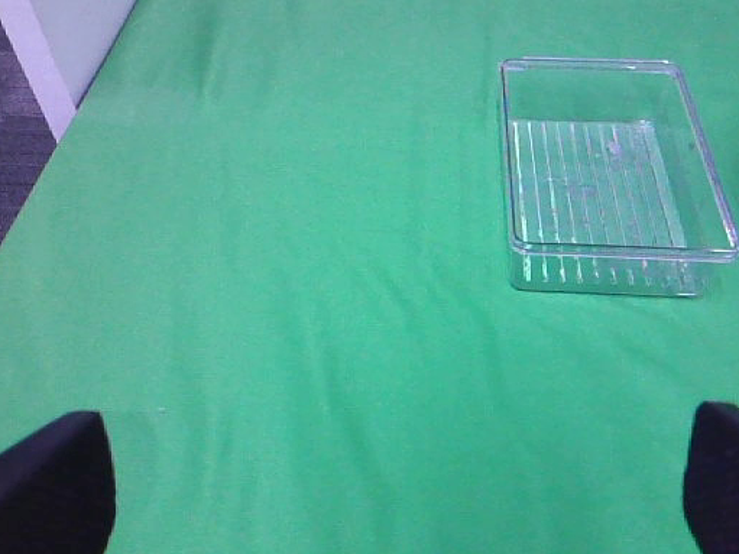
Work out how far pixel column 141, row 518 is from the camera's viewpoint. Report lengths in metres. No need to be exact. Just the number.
0.37
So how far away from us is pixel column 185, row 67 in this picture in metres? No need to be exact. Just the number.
0.62
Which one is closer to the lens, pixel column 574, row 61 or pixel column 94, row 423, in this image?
pixel column 94, row 423
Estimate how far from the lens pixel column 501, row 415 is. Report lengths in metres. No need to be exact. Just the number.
0.40
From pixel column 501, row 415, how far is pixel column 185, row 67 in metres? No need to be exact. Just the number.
0.41
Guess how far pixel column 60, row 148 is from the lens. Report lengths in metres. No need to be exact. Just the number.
0.55
